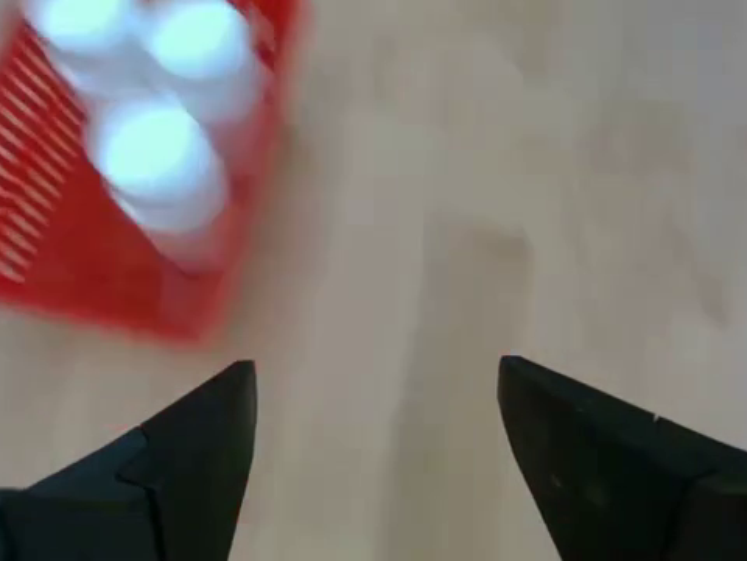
Give the two-axis move, ignoring depth, that centers the gripper on the basket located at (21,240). A rough figure will do. Tell me briefly. -> Approximately 6 inches left and 0 inches up.
To grab the white cap located at (83,25), do I steer left or right? Tell me briefly. -> Confirmed: left.
Please estimate how far the basket lies ahead of the gripper tips along its pointing axis. A rough figure will do. Tell me briefly. -> Close to 4 inches.
Which way and how far, on each of its three axes, should the hand travel to reach the bottle located at (153,155)? A rough figure will do. Reply in plain English. -> 3 inches left, 2 inches up and 3 inches forward to reach the bottle located at (153,155).
In the wrist cam view, is the white cap located at (83,25) up or down from where the gripper points, and by how much? A rough figure will do. Tell me briefly. -> 3 inches up in the wrist view.
If the gripper moves 2 inches in the direction it points, is it still short of the white cap located at (83,25), or not? Write 1 for yes and 0 for no. -> 1
